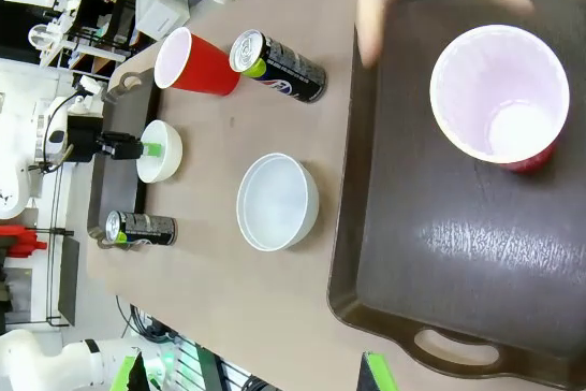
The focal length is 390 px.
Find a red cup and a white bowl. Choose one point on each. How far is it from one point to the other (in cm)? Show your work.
Red cup: pixel (191, 66), depth ≈ 48.9 cm
White bowl: pixel (277, 194), depth ≈ 48.7 cm
Difference across the image ≈ 21.5 cm
Depth difference = 48.9 - 48.7 = 0.2 cm
Total distance = √(difference across the image² + depth difference²) = √(21.5² + 0.2²) = 21.5 cm
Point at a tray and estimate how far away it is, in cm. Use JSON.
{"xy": [458, 246], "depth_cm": 32.0}
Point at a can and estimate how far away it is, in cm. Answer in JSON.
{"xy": [260, 58], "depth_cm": 36.6}
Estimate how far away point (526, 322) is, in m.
0.269
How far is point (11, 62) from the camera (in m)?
3.248
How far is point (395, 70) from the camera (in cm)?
36.5
